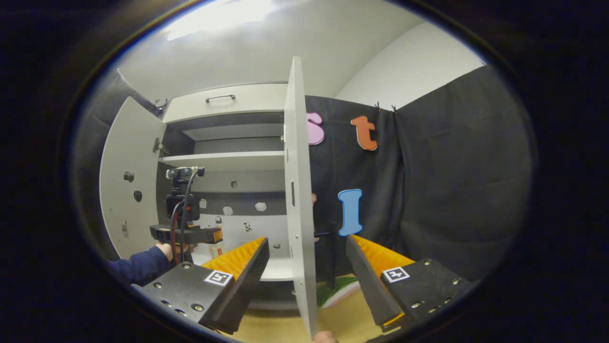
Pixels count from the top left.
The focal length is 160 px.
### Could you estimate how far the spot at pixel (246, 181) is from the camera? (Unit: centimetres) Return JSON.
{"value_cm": 68.8}

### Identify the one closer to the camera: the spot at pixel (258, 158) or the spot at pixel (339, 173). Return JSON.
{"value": "spot at pixel (258, 158)"}

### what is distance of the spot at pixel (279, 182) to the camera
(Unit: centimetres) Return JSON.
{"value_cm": 72.0}

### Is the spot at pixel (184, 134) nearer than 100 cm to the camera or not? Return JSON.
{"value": true}

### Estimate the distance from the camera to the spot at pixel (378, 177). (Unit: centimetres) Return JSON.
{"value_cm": 84.8}

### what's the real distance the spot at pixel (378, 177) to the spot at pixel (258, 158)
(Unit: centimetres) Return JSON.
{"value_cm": 71.0}

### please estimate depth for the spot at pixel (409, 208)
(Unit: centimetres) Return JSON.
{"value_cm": 77.5}

